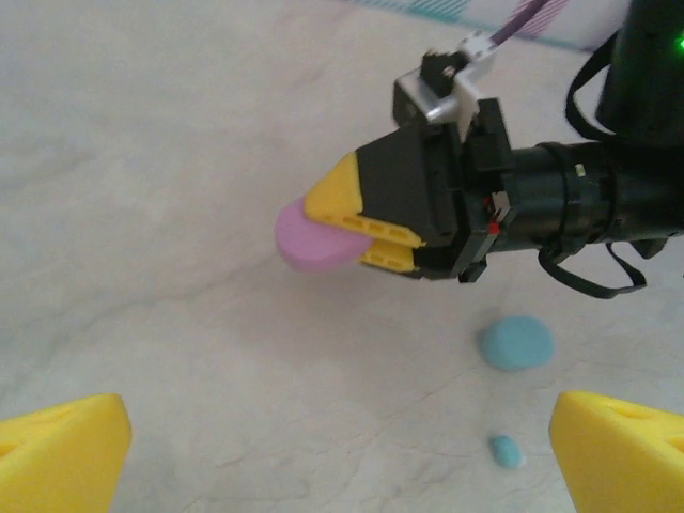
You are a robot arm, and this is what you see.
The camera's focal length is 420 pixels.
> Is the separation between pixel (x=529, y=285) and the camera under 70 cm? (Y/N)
Y.
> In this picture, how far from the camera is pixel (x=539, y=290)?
Along the camera's viewing axis, pixel (x=539, y=290) is 40 cm out.
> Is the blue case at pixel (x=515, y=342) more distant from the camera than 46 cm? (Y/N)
N.
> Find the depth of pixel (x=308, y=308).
The camera is separated from pixel (x=308, y=308) by 30 cm.
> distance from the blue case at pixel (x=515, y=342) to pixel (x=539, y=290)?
The 3D distance between the blue case at pixel (x=515, y=342) and pixel (x=539, y=290) comes to 10 cm.
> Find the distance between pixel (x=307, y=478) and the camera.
In camera coordinates, pixel (x=307, y=478) has a depth of 25 cm.
